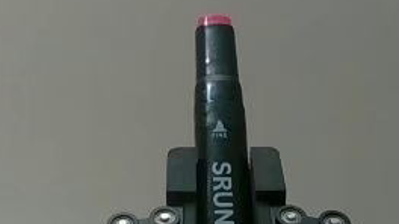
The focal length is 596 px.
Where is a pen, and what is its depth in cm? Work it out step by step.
Pixel: (216, 114)
Endpoints: (196, 151), (246, 149)
Apparent size = √((246 − 196)² + (151 − 149)²) = 50 px
True size ≈ 1.4 cm
Distance = focal length × true size ÷ apparent size = 596 × 1.4 ÷ 50 = 16.7 cm
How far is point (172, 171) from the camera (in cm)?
15.9
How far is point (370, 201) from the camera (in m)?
0.317
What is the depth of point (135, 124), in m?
0.382
